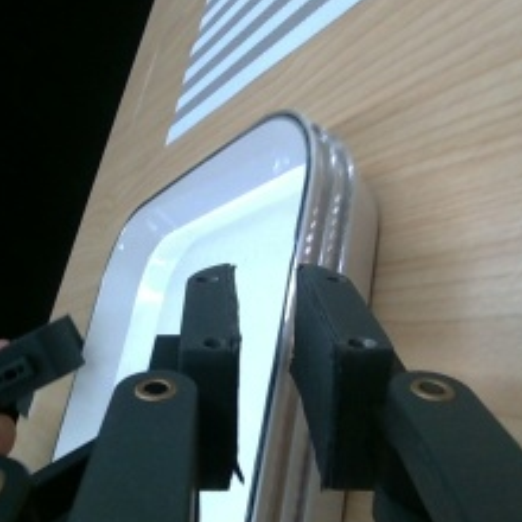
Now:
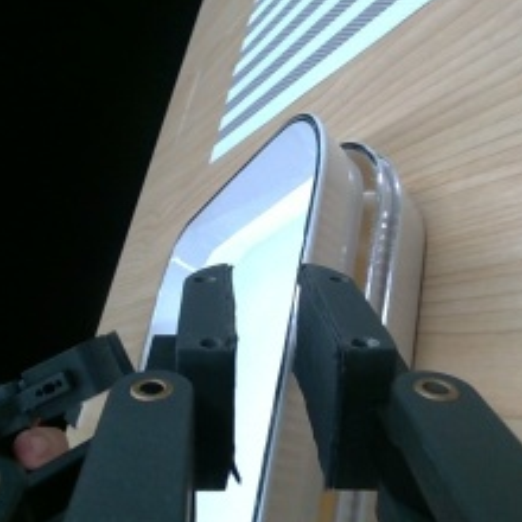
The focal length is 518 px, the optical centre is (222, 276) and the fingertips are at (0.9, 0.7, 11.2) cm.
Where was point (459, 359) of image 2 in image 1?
[409, 349]
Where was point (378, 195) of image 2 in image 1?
[330, 178]
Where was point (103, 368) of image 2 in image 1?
[61, 353]
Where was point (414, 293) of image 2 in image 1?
[366, 280]
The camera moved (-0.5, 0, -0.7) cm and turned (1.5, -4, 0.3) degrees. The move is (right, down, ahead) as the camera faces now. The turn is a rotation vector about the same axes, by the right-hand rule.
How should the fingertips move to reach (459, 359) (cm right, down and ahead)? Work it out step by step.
Match in image 1: (409, 349)
Lens distortion: small
Without the rotation = (409, 349) rotated by (-1.5, 4, -0.3) degrees = (452, 364)
Shift in x = 452 − 459 = -7 px, too small to triangulate
Depth ≈ 12.7 cm
Right of the camera = (x − centre x) × depth ÷ focal length = (459 − 222) × 12.7 ÷ 518 = 5.8 cm
Down from the camera = (y − centre y) × depth ÷ focal length = (359 − 276) × 12.7 ÷ 518 = 2.0 cm
From the fingertips = (right, down, depth) − fingertips = (5.8, 2.0, 12.7) − (0.9, 0.7, 11.2) = (4.9, 1.3, 1.5) cm
Between the fingers? maybe
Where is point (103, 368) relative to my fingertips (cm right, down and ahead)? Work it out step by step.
Match in image 1: (61, 353)
Lens distortion: small
Without the rotation = (61, 353) rotated by (-1.5, 4, -0.3) degrees = (100, 366)
Shift in x = 100 − 103 = -3 px, too small to triangulate
Depth ≈ 22.4 cm
Right of the camera = (x − centre x) × depth ÷ focal length = (103 − 222) × 22.4 ÷ 518 = -5.1 cm
Down from the camera = (y − centre y) × depth ÷ focal length = (368 − 276) × 22.4 ÷ 518 = 4.0 cm
From the fingertips = (right, down, depth) − fingertips = (-5.1, 4.0, 22.4) − (0.9, 0.7, 11.2) = (-6.0, 3.3, 11.2) cm
Between the fingers? no
